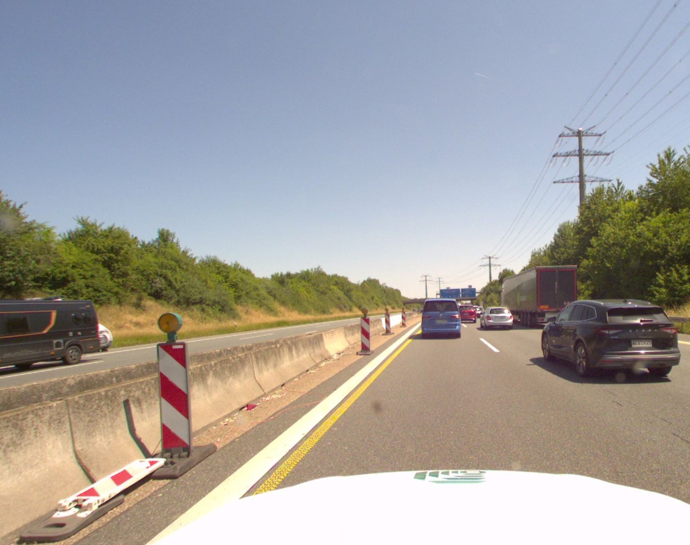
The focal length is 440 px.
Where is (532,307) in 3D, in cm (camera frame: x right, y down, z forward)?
(1223, 224, 2686)

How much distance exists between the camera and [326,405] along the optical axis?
6979 millimetres

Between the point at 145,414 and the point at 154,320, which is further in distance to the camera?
the point at 154,320

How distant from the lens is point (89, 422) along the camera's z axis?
4.49 metres

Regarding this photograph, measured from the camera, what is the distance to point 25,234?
122 ft

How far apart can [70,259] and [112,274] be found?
160 inches

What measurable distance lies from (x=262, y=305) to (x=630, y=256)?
52.2 meters

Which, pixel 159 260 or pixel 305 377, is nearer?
pixel 305 377

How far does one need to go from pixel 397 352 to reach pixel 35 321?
1320 cm

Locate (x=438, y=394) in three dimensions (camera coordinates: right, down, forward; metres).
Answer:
(1.65, 2.09, 7.48)

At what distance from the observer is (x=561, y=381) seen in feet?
25.7

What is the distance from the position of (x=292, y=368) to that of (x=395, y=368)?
7.82 ft

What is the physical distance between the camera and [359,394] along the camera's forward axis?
7.78 metres

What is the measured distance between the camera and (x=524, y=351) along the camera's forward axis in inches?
522

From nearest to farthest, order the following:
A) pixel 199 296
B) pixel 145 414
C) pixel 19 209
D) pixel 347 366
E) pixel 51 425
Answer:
1. pixel 51 425
2. pixel 145 414
3. pixel 347 366
4. pixel 19 209
5. pixel 199 296

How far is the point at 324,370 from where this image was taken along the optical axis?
36.2 ft

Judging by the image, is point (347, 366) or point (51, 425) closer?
point (51, 425)

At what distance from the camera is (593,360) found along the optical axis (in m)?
7.76

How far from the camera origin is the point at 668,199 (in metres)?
33.5

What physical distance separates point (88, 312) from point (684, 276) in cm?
3256

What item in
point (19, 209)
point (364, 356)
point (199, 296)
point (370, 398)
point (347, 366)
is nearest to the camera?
point (370, 398)

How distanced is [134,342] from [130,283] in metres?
26.7

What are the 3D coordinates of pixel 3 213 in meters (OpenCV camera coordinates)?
(-21.23, -3.56, 34.88)
